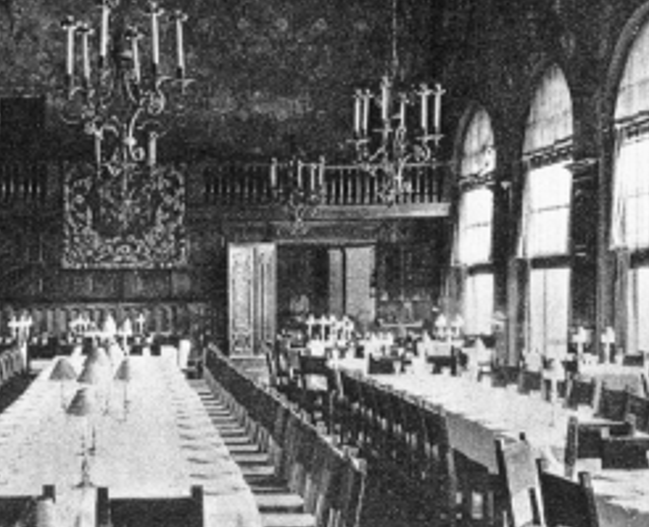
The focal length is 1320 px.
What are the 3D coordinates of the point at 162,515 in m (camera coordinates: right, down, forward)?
(-0.57, 0.88, 4.63)

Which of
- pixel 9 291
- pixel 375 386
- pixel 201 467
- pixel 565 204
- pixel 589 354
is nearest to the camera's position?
pixel 201 467

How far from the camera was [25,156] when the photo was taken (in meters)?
18.7

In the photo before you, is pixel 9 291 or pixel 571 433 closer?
pixel 571 433

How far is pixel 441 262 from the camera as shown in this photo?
1913cm

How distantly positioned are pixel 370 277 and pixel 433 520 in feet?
37.2

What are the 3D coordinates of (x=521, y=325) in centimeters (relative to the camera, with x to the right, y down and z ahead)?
(230, 72, 1596)

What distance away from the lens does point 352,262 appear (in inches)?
781

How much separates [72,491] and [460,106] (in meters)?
14.5

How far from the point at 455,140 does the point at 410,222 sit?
1331mm

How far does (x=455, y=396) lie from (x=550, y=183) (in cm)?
649

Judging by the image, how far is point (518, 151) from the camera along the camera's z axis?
16.1 meters

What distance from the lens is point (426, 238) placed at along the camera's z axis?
758 inches

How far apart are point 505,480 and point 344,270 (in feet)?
46.0

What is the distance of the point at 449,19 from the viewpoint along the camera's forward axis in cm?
1925

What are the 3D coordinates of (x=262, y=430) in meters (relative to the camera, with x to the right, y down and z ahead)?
(-0.35, 0.94, 7.46)

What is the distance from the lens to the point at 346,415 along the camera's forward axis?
1089 centimetres

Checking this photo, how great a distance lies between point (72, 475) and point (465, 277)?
1353 cm

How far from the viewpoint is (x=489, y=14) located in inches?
683

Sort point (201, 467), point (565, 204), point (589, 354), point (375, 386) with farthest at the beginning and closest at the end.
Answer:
point (565, 204) → point (589, 354) → point (375, 386) → point (201, 467)

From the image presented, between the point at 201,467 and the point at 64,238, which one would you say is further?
the point at 64,238

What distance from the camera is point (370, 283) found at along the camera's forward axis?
19.7 metres

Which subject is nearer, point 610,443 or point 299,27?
point 610,443
